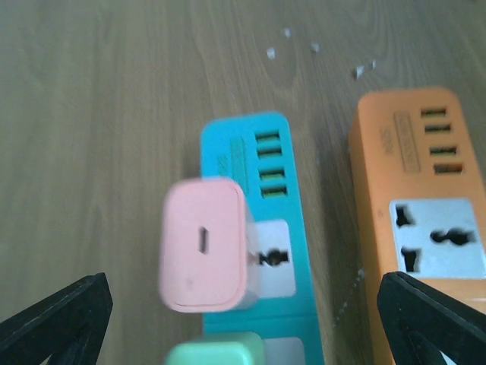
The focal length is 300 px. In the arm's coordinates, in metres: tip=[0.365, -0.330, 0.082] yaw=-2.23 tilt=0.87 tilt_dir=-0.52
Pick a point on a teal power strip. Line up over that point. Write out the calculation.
Teal power strip: at (248, 150)
Going straight down, the gripper lands at: (244, 292)
Offset right in the picture ≈ -0.003 m
Offset up in the picture ≈ 0.072 m
Picture right, in the arm's axes = (cos(yaw), sin(yaw)) = (cos(-2.23), sin(-2.23)) = (-0.612, -0.790)
Picture up, in the arm's axes = (-sin(yaw), cos(yaw)) = (0.790, -0.612)
Move = offset right · picture right + offset up · picture up = -0.003 · (-0.612, -0.790) + 0.072 · (0.790, -0.612) = (0.059, -0.042) m
New position = tip + move = (0.365, -0.330) + (0.059, -0.042) = (0.424, -0.372) m
Length of the move = √(0.059² + (-0.042)²) = 0.072 m
Lined up before moving (within 0.02 m)? 0.072 ≥ 0.02, so no
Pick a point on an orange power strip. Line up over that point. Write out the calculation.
Orange power strip: at (421, 199)
Going straight down, the gripper lands at: (244, 292)
Offset right in the picture ≈ 0.075 m
Offset up in the picture ≈ 0.039 m
Picture right, in the arm's axes = (cos(yaw), sin(yaw)) = (cos(-2.23), sin(-2.23)) = (-0.612, -0.790)
Picture up, in the arm's axes = (-sin(yaw), cos(yaw)) = (0.790, -0.612)
Move = offset right · picture right + offset up · picture up = 0.075 · (-0.612, -0.790) + 0.039 · (0.790, -0.612) = (-0.015, -0.083) m
New position = tip + move = (0.365, -0.330) + (-0.015, -0.083) = (0.350, -0.413) m
Length of the move = √((-0.015)² + (-0.083)²) = 0.084 m
Lined up before moving (within 0.02 m)? 0.084 ≥ 0.02, so no
